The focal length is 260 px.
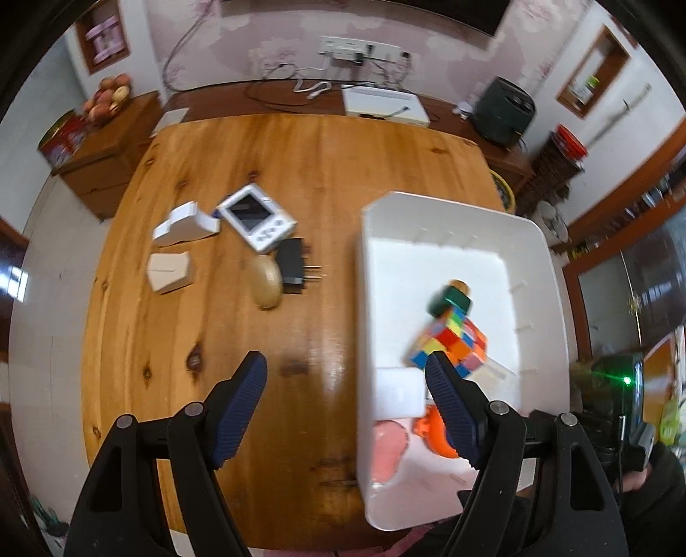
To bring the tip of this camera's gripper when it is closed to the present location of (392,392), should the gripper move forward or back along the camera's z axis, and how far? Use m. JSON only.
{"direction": "forward", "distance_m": 0.109}

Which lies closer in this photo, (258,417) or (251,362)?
(251,362)

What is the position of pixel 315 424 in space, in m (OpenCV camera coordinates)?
(-0.030, 0.143, 0.246)

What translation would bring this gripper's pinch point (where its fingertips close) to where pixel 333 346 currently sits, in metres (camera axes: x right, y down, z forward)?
(-0.011, 0.029, 0.146)

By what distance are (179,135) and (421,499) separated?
0.64 m

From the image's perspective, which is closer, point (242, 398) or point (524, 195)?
point (242, 398)

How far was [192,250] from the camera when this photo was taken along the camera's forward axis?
11.44 inches

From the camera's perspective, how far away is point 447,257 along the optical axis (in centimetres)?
33.4

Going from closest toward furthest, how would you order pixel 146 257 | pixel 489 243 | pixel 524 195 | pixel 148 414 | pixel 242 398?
pixel 242 398 < pixel 148 414 < pixel 146 257 < pixel 489 243 < pixel 524 195

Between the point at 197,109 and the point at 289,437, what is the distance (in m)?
1.19

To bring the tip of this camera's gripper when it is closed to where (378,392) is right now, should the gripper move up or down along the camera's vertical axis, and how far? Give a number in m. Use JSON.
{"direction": "down", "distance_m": 0.068}

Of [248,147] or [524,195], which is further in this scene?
[524,195]

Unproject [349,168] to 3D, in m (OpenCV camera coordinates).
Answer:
(0.008, -0.177, 0.365)

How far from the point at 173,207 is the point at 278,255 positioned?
19.3 cm

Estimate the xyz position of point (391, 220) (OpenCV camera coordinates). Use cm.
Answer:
(5.4, -7.5, 28.9)

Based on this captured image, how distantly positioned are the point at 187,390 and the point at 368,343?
0.674ft

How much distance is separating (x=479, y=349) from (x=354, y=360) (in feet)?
0.43

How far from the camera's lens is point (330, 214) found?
1.090ft

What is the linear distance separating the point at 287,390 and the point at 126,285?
254 millimetres

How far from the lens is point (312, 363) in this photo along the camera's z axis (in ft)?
0.88

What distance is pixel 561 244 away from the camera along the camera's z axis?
47.03 inches

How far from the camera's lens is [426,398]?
26.1cm

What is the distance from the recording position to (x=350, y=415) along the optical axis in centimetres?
25.3

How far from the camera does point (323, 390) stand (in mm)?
259

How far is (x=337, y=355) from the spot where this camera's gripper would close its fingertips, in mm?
148

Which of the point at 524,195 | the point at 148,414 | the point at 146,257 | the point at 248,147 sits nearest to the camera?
the point at 148,414

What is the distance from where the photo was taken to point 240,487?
8.16 inches
